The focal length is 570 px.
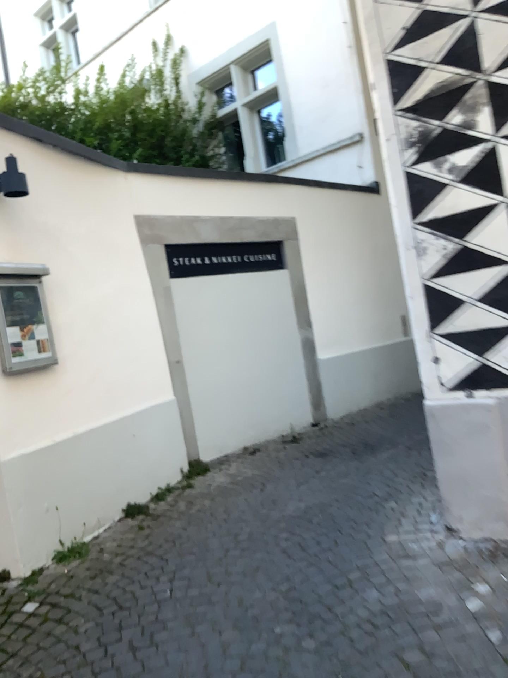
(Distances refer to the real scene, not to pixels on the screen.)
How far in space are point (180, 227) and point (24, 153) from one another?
1.64m

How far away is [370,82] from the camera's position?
2727 millimetres

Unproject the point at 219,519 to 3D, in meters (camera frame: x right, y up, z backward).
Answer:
(-0.20, -1.12, -3.39)

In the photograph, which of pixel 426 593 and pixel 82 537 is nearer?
pixel 426 593

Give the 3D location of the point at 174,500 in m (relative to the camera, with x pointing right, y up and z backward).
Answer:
(-0.52, -1.13, -3.81)

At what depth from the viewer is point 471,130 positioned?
2.47 meters

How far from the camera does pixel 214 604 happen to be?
8.03 feet

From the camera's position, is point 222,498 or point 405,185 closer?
point 405,185

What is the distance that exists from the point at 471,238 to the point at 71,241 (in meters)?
2.49

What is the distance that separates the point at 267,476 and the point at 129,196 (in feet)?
7.91

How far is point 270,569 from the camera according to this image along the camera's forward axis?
105 inches

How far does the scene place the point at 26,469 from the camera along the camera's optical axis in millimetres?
3061

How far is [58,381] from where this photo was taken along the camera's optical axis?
3.38 meters

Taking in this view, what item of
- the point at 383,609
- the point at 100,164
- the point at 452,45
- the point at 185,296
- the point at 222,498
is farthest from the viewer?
the point at 185,296

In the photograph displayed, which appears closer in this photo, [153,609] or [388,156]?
[153,609]

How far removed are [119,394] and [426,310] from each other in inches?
86.2

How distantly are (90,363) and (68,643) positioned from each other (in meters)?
1.77

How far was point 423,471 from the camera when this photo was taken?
3660mm

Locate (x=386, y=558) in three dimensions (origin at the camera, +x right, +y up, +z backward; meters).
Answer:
(0.61, -1.04, -2.62)

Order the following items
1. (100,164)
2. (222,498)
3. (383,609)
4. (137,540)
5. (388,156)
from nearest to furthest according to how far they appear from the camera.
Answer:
1. (383,609)
2. (388,156)
3. (137,540)
4. (222,498)
5. (100,164)

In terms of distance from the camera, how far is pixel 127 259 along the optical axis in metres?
4.37

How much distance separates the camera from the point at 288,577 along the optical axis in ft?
8.44

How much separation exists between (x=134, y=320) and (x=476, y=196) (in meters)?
2.64
